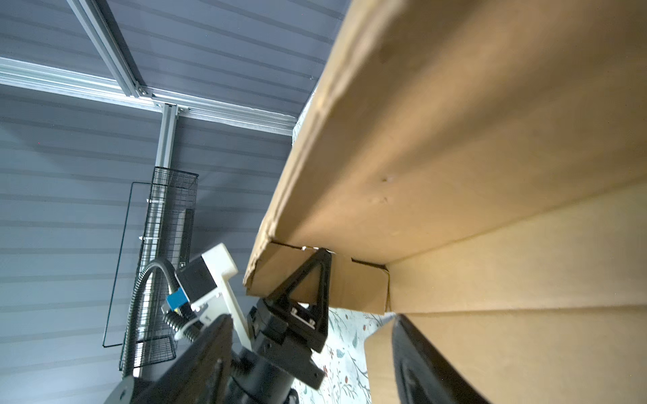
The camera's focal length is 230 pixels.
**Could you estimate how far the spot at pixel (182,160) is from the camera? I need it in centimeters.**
65.8 cm

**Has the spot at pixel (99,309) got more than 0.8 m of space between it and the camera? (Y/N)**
N

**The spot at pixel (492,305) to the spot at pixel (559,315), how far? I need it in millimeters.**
36 mm

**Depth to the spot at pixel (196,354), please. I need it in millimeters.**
70 mm

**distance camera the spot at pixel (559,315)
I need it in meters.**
0.132 m

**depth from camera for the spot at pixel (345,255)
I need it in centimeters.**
25.6 cm

